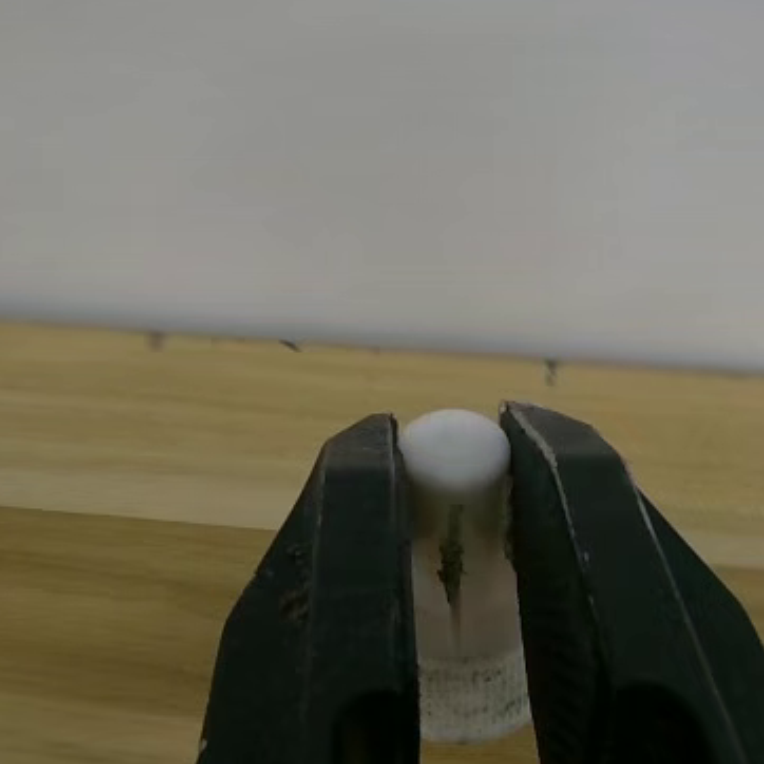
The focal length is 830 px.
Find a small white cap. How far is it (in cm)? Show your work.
Location: (463, 670)
Opposite edges: (452, 411), (477, 741)
Span in pixels = sqrt((477 - 452)^2 + (741 - 411)^2) = 331 px
Physical span ≈ 4.1 cm
Depth = focal length * physical span / span in pixels = 830 * 4.1 / 331 = 10.3 cm
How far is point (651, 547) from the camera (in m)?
0.07
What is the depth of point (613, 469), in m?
0.08
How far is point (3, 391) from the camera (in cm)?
18.1
